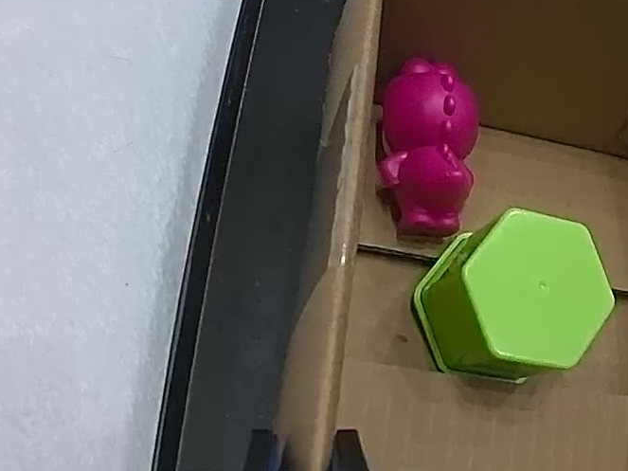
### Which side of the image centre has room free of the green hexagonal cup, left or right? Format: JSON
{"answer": "left"}

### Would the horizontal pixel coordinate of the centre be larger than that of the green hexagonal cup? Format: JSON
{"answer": "no"}

